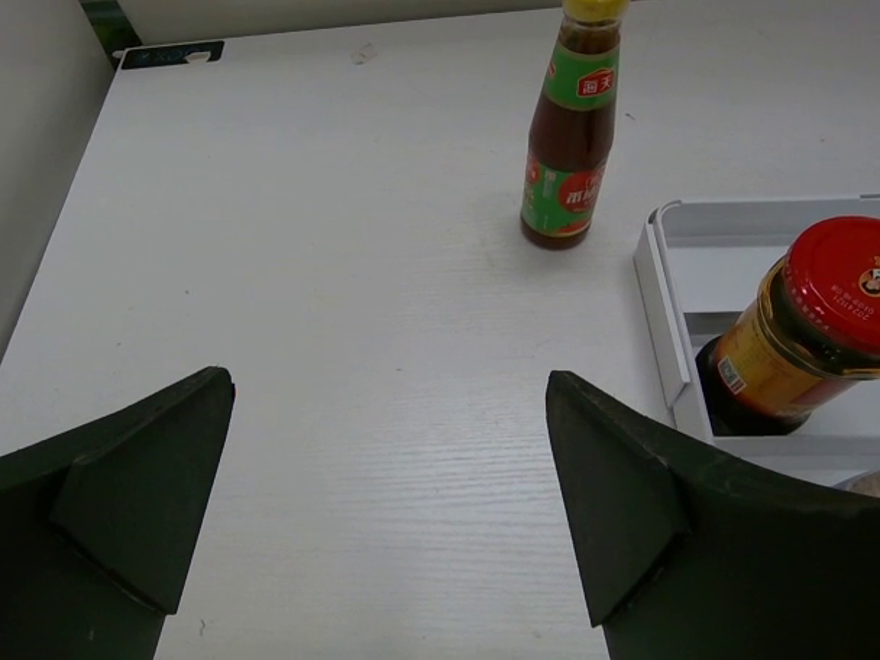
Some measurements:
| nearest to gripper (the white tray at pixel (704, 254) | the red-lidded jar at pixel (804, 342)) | The red-lidded jar. |
